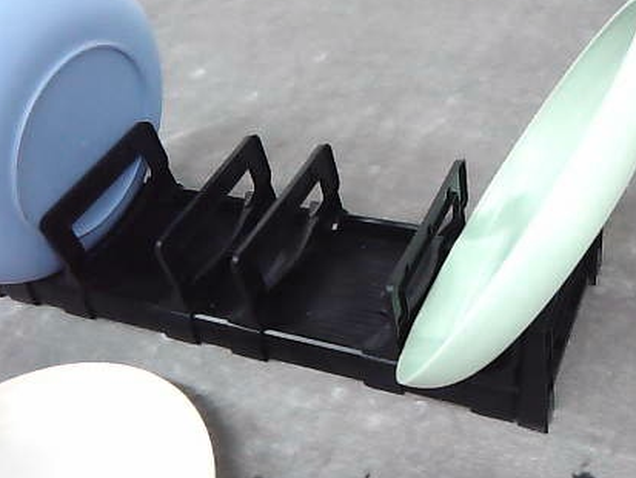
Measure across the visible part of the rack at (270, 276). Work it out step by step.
Physical span ≈ 12.9 cm
Edge pixels: (268, 358), (321, 146)
Span in the image = √((321 − 268)² + (358 − 146)²) = 219 px
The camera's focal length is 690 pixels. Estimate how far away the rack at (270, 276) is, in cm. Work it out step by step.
Depth = focal length × physical span / span in the image = 690 × 12.9 / 219 = 40.6 cm
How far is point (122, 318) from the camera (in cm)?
44.9
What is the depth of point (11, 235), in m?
0.393
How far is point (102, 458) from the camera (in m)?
0.384
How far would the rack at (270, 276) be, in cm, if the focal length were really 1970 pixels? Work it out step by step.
Depth = focal length × physical span / span in the image = 1970 × 12.9 / 219 = 116.0 cm
